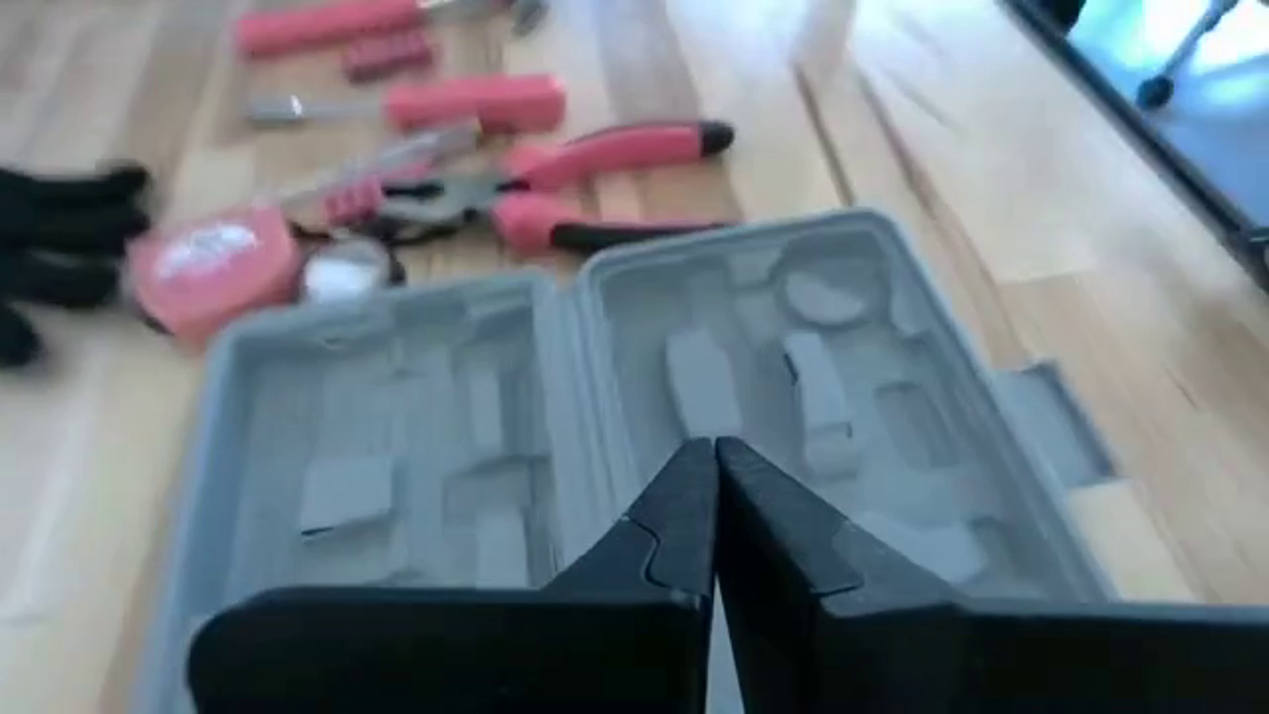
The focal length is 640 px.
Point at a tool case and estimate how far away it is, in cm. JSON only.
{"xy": [443, 423], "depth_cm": 23.1}
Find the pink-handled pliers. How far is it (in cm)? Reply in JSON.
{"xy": [429, 207], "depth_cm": 28.9}
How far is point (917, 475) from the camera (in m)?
0.211
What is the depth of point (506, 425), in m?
0.228
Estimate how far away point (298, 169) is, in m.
0.316
